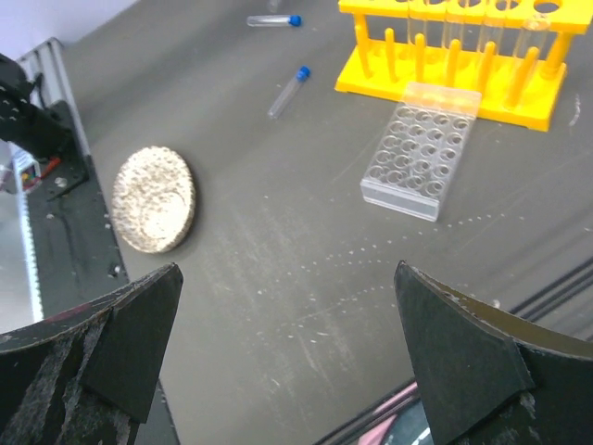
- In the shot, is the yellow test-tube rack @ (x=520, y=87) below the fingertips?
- No
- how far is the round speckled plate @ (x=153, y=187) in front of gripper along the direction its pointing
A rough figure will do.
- About 261 mm
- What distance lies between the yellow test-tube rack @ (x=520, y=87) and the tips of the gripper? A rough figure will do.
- About 327 mm
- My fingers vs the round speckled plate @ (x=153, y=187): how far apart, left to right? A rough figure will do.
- Left 182 mm
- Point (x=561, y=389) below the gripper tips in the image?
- Yes
